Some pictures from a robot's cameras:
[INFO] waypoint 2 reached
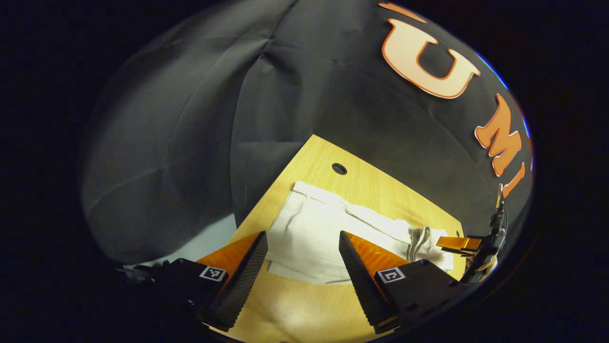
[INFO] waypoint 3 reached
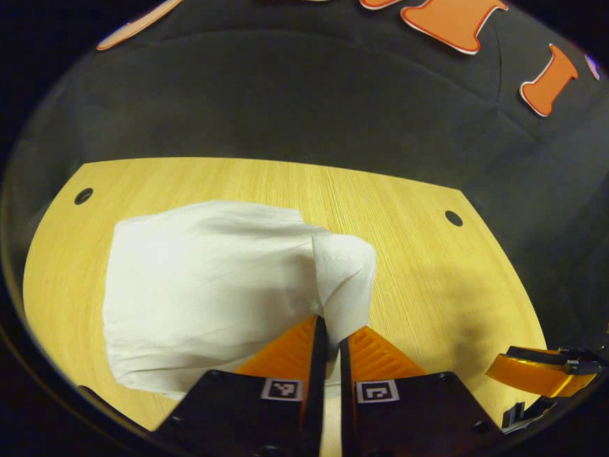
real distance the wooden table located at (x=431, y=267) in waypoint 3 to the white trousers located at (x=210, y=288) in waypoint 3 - 12.4 inches
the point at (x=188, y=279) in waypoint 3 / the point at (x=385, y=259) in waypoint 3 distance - 10.1 inches
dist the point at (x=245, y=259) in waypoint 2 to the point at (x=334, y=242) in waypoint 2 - 7.2 inches
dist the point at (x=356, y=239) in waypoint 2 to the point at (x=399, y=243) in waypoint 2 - 9.2 inches
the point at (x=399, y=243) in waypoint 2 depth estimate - 9.9 inches
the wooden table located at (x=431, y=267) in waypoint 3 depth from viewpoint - 12.1 inches
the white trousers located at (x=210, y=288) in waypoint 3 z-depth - 7.9 inches
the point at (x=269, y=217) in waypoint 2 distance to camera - 9.3 inches
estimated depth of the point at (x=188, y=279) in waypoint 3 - 8.0 inches
